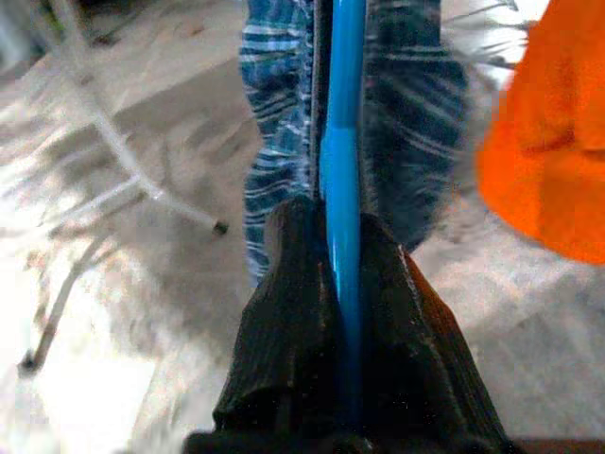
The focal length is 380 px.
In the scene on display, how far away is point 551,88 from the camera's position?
2.041 ft

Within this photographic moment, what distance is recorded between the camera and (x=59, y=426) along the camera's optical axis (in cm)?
70.3

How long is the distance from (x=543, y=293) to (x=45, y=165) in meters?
1.382

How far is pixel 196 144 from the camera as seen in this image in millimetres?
1182

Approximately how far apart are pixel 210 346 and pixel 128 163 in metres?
0.462

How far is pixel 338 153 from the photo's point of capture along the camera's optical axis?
78 mm

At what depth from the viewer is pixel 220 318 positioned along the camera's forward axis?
2.647 ft

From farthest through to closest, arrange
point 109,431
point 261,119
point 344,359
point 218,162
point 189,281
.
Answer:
point 218,162 → point 189,281 → point 109,431 → point 261,119 → point 344,359

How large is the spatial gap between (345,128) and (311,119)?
3.0 centimetres

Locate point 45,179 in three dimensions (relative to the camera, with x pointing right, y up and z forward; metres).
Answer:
(-0.759, 0.129, 1.133)

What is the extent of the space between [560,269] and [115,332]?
960mm

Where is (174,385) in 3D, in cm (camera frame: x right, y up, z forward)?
(-24.3, -30.9, 72.7)

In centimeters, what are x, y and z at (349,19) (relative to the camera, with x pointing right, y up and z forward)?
(0.9, 4.0, 7.5)

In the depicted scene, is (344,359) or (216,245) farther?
(216,245)

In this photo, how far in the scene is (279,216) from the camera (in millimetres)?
83

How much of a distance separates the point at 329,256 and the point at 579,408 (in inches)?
31.81

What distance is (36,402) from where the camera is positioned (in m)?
0.733

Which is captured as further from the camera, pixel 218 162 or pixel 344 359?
pixel 218 162

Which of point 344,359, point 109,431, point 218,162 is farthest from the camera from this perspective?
point 218,162

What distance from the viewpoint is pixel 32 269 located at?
3.040 feet

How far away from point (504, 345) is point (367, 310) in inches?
31.30

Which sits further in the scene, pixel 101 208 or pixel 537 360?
pixel 101 208

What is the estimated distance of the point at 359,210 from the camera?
0.239 feet
